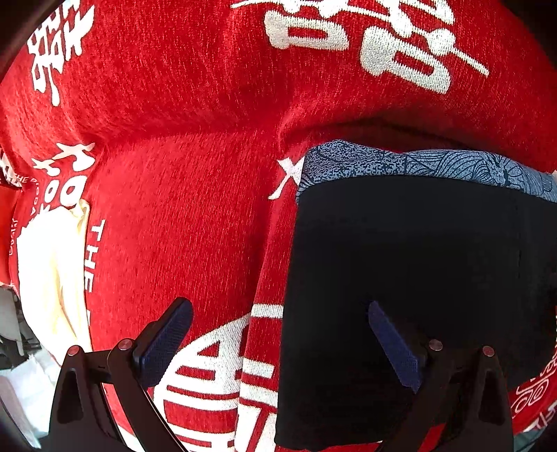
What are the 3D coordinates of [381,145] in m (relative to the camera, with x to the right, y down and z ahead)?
(0.104, -0.091, 0.185)

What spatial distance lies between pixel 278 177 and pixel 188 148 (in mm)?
117

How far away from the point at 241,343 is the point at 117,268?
6.62 inches

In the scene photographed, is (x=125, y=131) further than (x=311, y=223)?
Yes

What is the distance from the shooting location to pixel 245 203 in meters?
0.217

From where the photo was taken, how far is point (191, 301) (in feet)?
0.621

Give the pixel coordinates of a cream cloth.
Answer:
(52, 275)

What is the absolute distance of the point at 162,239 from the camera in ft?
0.667

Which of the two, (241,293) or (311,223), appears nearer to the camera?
(311,223)

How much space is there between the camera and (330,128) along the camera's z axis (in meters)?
0.189

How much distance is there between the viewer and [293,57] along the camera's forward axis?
0.409ft

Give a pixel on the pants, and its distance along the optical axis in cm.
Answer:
[400, 264], 10.0 cm

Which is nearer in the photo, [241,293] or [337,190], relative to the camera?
[337,190]

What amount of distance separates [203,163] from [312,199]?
157 millimetres

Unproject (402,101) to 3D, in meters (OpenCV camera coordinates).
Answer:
(0.092, -0.100, 0.116)

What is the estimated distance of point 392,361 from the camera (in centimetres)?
7.4

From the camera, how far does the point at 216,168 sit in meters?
0.222

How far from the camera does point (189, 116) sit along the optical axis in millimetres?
198

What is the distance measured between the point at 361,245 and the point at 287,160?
153mm
